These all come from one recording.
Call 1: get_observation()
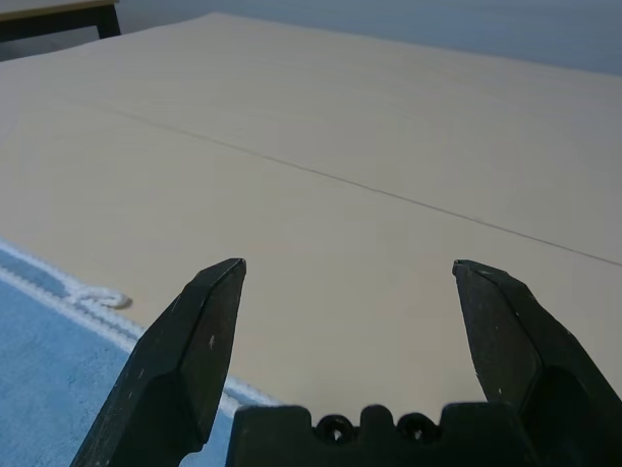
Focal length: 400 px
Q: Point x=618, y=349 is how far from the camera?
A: 25.8 cm.
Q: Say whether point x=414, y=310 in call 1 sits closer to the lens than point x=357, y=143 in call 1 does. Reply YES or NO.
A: YES.
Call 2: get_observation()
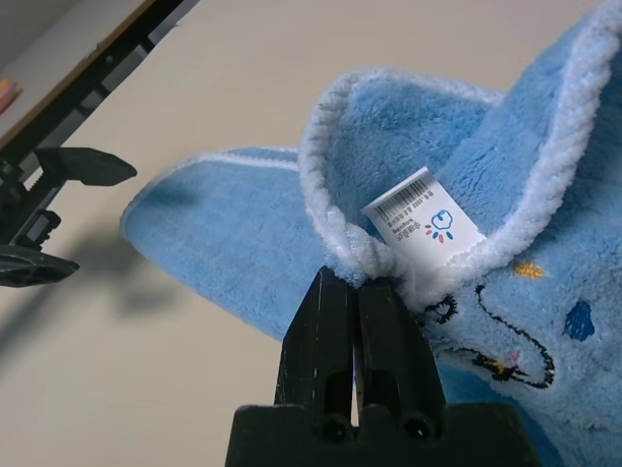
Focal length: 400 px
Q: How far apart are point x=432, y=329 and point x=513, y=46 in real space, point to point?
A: 23.7 cm.
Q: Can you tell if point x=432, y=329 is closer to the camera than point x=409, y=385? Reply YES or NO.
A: NO.
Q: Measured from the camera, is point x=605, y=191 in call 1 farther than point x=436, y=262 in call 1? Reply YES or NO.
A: YES.
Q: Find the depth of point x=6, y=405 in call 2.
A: 30.4 cm.
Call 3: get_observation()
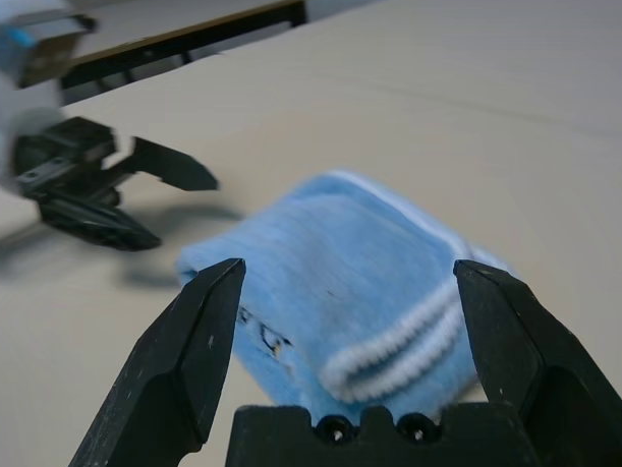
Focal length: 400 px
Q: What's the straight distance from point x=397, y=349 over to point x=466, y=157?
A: 23.7 cm.
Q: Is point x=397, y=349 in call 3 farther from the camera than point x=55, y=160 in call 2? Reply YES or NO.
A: NO.
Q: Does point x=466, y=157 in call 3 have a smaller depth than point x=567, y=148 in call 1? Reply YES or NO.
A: YES.
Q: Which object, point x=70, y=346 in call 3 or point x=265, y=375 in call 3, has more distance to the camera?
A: Point x=70, y=346 in call 3.
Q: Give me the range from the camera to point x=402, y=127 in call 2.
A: 15.4 cm.
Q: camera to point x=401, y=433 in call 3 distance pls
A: 6.4 cm.
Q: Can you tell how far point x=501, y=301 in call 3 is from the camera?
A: 9.3 cm.
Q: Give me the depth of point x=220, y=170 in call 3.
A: 38.0 cm.
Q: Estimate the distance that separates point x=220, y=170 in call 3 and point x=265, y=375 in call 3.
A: 23.3 cm.
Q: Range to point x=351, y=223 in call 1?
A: 35.3 cm.
